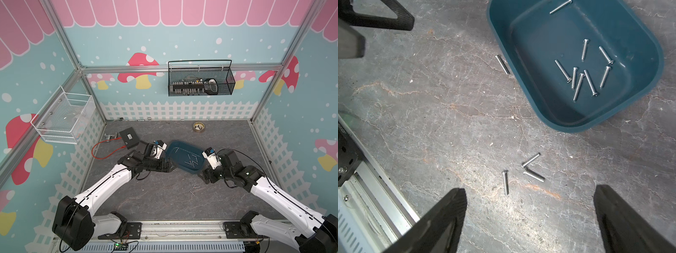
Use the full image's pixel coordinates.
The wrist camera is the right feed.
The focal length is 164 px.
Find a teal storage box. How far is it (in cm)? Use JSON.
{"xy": [499, 34], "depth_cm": 26.2}
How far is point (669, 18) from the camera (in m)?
0.26
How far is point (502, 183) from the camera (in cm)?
26.0
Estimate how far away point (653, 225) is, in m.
0.21
